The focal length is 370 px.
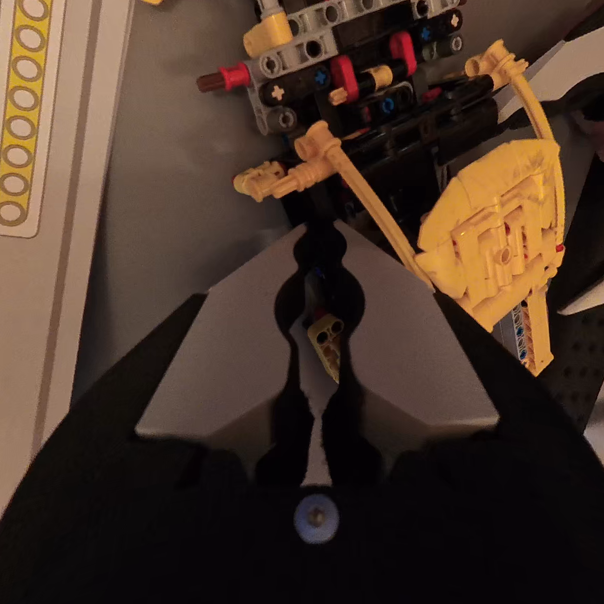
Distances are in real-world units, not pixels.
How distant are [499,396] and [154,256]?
0.117m

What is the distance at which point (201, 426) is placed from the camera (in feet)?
0.227

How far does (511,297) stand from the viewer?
12.9 cm

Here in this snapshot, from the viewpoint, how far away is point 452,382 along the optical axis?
0.241 ft

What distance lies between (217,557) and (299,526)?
0.42 inches

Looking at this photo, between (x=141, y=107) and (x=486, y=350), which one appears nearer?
(x=486, y=350)

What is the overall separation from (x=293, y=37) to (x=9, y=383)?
0.129 m

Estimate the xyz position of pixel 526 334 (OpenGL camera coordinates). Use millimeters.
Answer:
(113, -15, -182)

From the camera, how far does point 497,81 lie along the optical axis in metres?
0.126

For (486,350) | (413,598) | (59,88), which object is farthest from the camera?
(59,88)

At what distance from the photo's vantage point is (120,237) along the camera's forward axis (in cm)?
13.0

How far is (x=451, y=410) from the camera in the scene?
0.069 meters

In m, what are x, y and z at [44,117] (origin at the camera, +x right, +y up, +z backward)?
(-0.074, 0.054, -0.108)

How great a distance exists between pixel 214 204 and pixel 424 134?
0.261 ft

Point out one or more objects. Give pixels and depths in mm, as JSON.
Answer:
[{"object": "yellow curved panel", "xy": [493, 222], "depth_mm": 113}, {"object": "open instruction booklet", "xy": [24, 29], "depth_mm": 99}]

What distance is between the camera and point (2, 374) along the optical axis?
113 mm

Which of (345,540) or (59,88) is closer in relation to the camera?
(345,540)

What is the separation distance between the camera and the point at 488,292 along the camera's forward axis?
123mm
